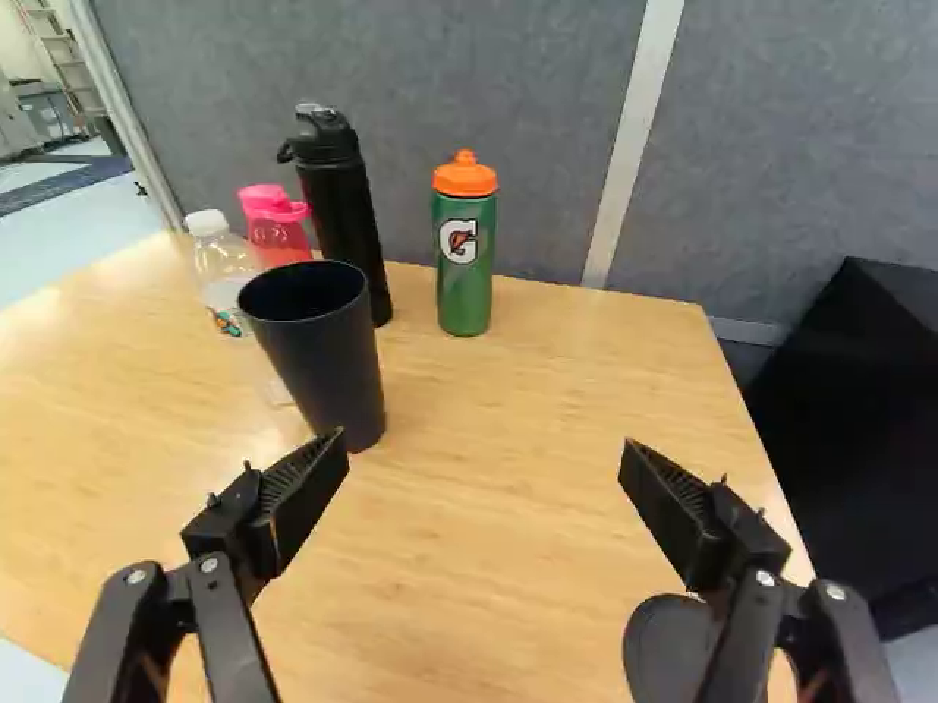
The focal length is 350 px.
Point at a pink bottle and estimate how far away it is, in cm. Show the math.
Position in the image: (274, 216)
Endpoints: (248, 229), (305, 217)
Apparent span = sqrt((305 - 248)**2 + (229 - 217)**2) = 58 px
Real span ~ 6.9 cm
Depth = focal length * real span / apparent span = 350 * 6.9 / 58 = 41.6 cm
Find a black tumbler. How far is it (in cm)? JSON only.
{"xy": [320, 369], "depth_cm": 26.1}
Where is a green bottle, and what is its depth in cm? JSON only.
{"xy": [463, 183], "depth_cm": 36.1}
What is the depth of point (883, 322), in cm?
41.7
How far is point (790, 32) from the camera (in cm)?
37.6
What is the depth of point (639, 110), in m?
0.456
